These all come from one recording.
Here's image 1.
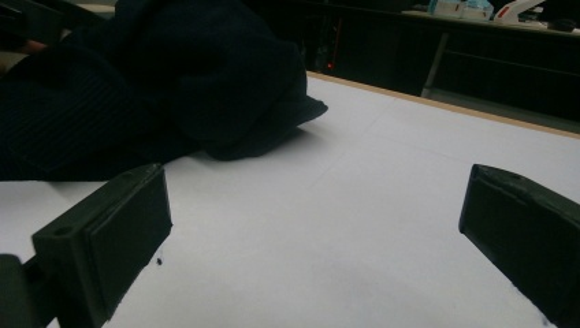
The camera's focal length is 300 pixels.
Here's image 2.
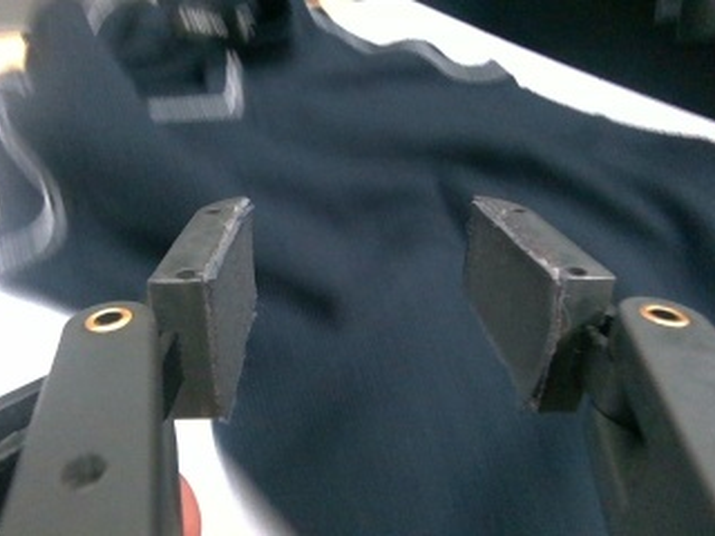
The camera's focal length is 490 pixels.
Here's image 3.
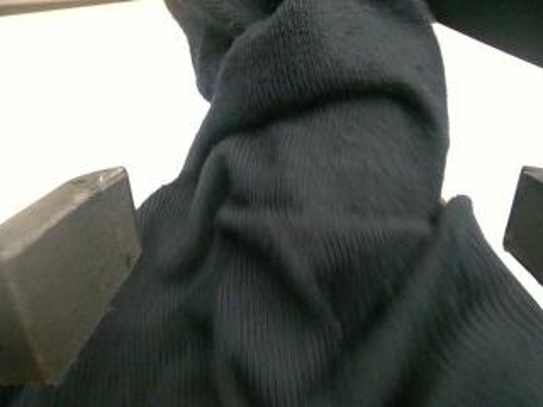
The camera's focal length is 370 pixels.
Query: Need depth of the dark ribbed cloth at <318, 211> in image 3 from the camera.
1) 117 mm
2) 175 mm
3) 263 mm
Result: 1
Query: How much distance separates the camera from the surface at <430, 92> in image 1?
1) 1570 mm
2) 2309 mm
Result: 1
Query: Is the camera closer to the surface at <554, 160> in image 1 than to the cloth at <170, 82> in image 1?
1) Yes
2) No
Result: 2
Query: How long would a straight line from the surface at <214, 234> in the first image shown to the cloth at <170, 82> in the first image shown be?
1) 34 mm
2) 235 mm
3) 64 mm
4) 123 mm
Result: 4
